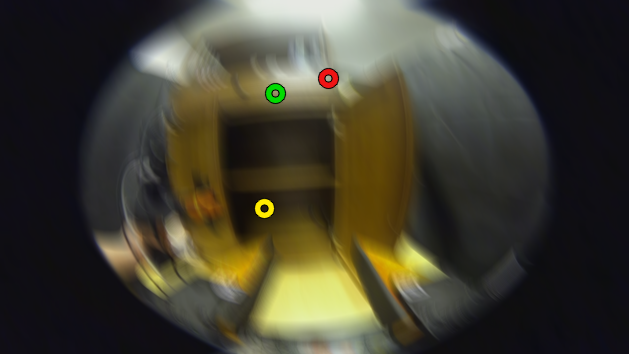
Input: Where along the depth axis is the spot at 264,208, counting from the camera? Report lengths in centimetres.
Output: About 78.6 centimeters.
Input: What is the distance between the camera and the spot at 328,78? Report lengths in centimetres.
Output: About 36.9 centimeters.
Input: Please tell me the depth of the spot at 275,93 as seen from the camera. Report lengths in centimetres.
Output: About 36.2 centimeters.
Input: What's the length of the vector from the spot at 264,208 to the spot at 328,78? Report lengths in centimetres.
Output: About 72.2 centimeters.
